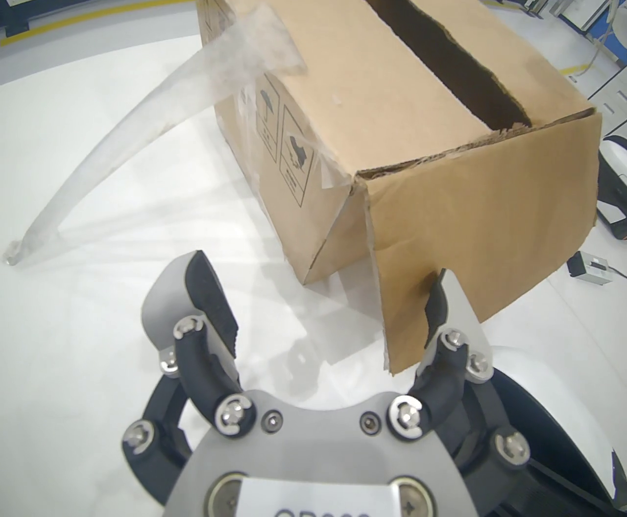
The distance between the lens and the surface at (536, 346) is 26 cm.
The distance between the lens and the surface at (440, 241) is 12 cm.
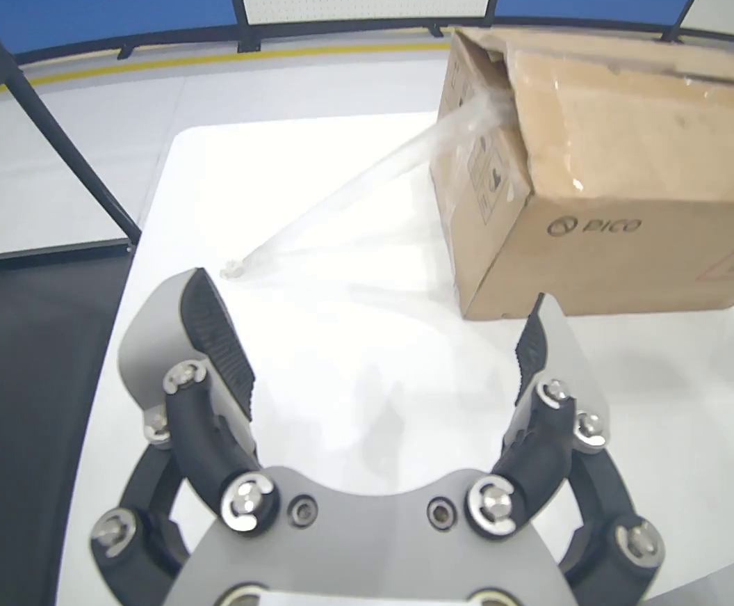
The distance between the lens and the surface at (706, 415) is 28 cm.
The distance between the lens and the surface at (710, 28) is 194 cm.
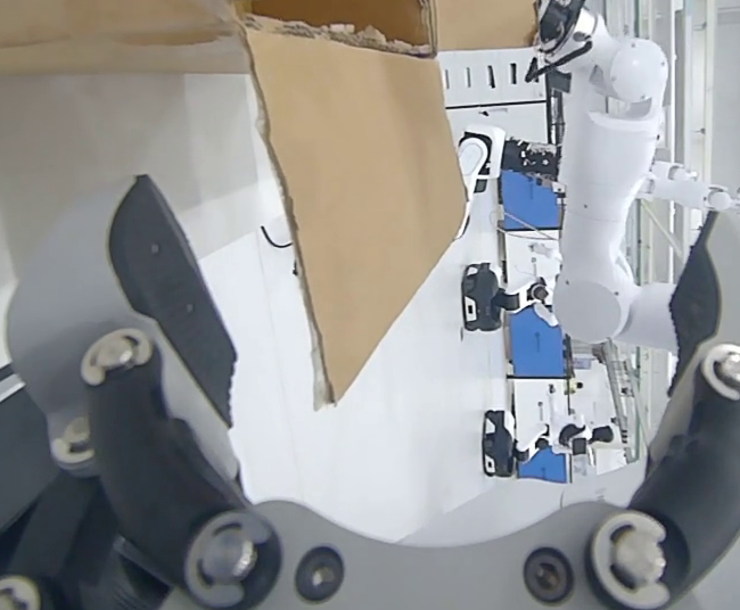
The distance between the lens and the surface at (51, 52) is 18 cm.
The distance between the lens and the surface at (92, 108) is 30 cm.
